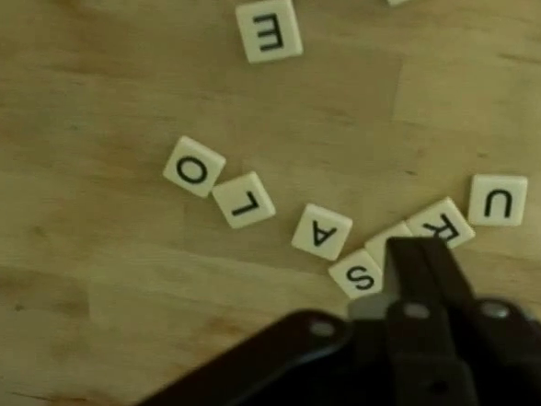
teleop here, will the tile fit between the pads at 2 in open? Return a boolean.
True
